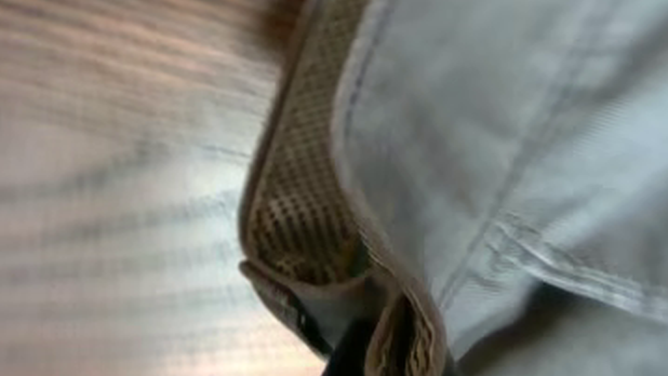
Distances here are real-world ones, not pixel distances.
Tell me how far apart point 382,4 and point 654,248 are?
0.107 metres

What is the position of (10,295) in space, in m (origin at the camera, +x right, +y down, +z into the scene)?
(-0.068, 0.022, 0.137)

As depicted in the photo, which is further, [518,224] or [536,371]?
[536,371]

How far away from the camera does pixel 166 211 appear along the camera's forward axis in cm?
13.1

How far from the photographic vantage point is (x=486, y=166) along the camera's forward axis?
13.7 centimetres

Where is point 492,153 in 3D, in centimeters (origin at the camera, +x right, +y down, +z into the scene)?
(3.6, -0.8, 13.6)

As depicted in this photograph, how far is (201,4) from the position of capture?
0.356 feet

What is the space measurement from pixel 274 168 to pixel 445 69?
4.1 cm

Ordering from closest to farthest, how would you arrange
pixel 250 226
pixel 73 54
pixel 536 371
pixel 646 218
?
1. pixel 73 54
2. pixel 250 226
3. pixel 646 218
4. pixel 536 371

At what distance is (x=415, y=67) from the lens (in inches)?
4.81

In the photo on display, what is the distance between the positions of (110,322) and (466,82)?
97mm

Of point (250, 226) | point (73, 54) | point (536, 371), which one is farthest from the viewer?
point (536, 371)

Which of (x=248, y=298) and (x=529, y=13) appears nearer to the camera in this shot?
(x=529, y=13)

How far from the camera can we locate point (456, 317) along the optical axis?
0.523ft

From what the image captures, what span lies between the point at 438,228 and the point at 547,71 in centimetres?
4.4

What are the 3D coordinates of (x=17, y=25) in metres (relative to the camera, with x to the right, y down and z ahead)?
(-0.054, -0.028, 0.106)

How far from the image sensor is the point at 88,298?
141 millimetres

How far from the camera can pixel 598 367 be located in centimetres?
18.4

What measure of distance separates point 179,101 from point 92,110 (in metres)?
0.016

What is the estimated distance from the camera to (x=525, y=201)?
14.4 cm

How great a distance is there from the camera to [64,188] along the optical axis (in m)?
0.125

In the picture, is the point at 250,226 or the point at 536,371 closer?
the point at 250,226

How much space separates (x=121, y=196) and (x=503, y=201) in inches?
3.33
